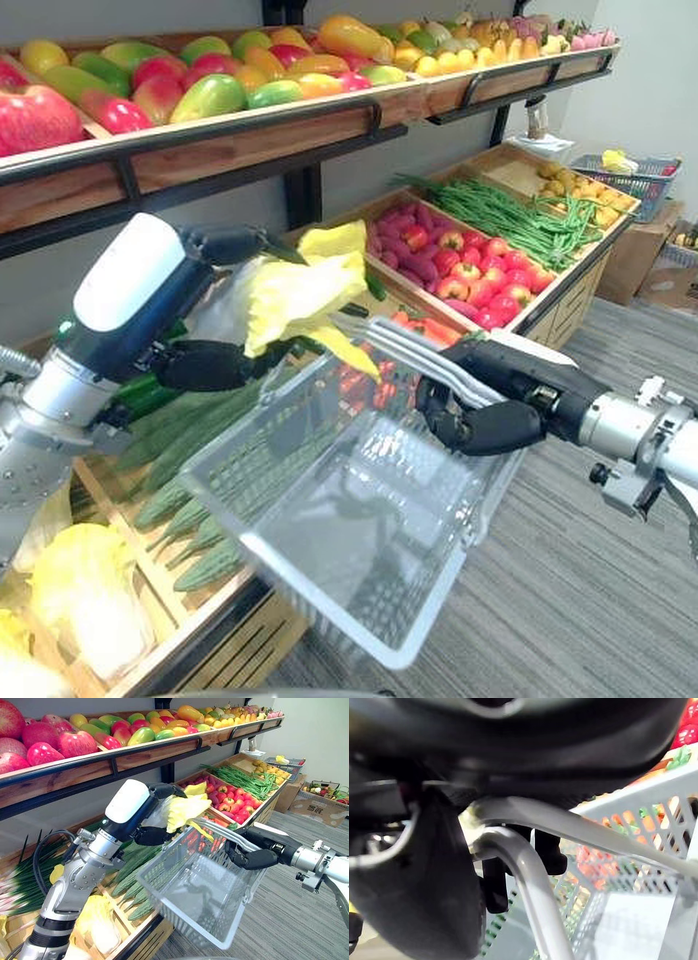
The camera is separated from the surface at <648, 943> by 0.284 m.
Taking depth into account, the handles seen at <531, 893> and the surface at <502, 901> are 0.034 m apart.
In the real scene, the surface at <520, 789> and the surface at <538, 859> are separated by 0.034 m, point to point.
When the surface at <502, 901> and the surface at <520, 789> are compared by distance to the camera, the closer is the surface at <520, 789>.
